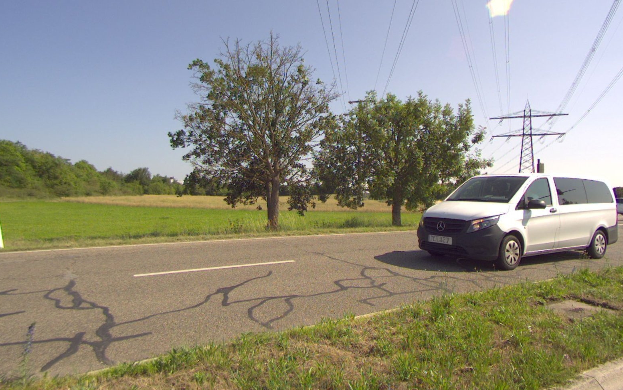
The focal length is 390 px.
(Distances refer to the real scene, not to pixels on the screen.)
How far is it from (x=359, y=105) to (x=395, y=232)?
6.01 metres

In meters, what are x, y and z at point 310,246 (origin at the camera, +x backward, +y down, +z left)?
(-9.25, 1.17, 0.02)

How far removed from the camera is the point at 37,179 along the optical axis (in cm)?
7165

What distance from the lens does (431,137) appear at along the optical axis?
17962mm

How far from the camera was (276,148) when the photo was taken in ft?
47.0

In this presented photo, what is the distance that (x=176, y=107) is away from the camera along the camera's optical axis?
44.1ft

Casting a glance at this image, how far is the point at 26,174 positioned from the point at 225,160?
223 feet

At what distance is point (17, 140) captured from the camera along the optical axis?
7011cm

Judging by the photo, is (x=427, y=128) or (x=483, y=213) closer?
(x=483, y=213)

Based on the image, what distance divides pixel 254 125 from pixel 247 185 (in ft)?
7.77

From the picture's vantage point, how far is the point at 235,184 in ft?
49.3

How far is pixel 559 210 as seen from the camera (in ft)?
27.6

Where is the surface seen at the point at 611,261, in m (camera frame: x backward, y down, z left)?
(-8.10, 1.28, -5.98)

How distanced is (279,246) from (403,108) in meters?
11.0

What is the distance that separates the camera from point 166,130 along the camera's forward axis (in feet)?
49.6

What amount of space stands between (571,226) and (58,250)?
10.8 m

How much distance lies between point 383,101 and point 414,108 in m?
2.02

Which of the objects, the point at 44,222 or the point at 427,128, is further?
the point at 44,222

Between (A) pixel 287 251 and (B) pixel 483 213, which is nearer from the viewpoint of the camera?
(B) pixel 483 213

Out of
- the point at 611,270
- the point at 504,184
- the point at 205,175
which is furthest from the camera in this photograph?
the point at 205,175

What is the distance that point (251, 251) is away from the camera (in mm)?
8582

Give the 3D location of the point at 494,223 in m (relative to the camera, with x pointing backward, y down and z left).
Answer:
(-7.64, 0.52, -3.49)

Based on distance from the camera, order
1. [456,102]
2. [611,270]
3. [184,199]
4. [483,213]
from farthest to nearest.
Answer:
[184,199] > [456,102] > [483,213] > [611,270]
